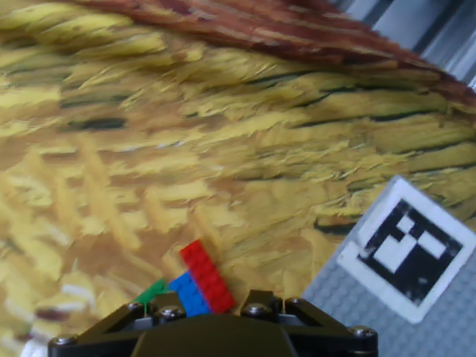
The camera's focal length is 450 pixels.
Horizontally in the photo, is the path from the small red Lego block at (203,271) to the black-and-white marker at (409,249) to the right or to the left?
right
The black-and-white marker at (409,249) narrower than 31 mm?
no
